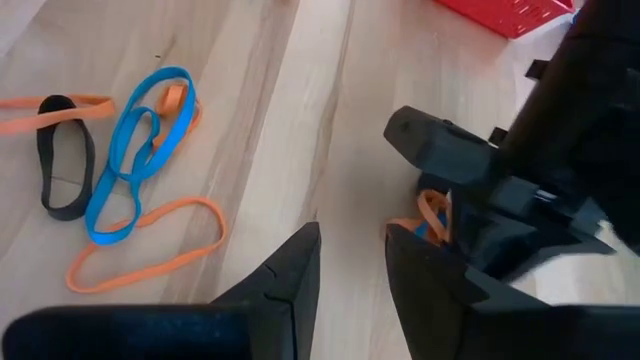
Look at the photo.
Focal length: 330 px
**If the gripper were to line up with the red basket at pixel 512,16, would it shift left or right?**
right

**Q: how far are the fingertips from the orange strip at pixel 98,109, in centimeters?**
14 centimeters

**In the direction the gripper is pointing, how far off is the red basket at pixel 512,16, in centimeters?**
27 centimeters

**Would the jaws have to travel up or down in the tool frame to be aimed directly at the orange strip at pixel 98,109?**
up

